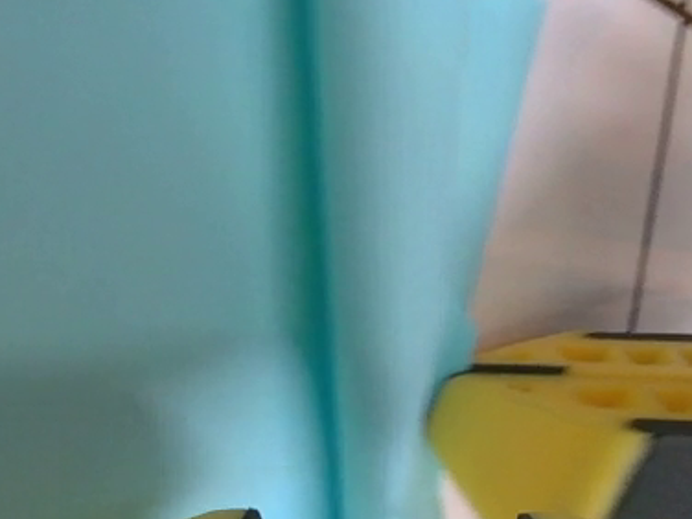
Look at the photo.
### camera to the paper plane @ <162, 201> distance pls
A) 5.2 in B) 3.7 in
B)

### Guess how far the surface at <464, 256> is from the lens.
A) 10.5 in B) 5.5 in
B)

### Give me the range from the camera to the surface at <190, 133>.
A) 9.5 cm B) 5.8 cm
A)

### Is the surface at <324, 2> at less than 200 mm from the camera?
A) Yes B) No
A)

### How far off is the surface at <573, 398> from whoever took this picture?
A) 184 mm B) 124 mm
B)

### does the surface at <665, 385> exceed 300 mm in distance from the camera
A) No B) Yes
A)

